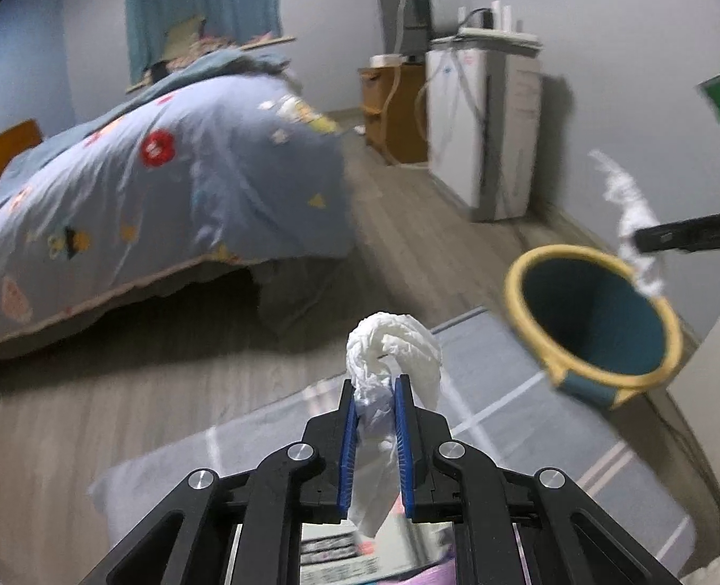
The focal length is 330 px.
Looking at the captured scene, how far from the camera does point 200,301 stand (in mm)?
835

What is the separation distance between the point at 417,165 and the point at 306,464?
1.57 m

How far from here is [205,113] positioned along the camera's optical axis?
0.49m

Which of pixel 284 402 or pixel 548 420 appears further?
pixel 284 402

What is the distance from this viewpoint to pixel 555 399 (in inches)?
10.76

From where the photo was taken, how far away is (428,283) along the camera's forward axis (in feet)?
2.62

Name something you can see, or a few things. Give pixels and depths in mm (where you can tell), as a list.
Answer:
- grey rug [492,409]: 283 mm
- crumpled tissue [392,350]

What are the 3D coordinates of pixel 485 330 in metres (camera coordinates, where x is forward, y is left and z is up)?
(0.357, -0.145, -0.043)

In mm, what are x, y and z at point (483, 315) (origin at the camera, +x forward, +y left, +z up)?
(377, -149, -27)

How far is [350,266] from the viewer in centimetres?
88.4

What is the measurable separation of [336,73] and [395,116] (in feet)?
5.69

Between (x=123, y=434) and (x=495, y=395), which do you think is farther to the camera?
(x=123, y=434)

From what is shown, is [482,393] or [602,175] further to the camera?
[602,175]

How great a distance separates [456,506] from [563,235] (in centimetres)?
109.0

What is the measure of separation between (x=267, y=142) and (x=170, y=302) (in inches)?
23.23

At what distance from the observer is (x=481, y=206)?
97.4 centimetres

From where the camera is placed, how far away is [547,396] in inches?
10.97

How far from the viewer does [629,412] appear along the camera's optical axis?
0.44 meters
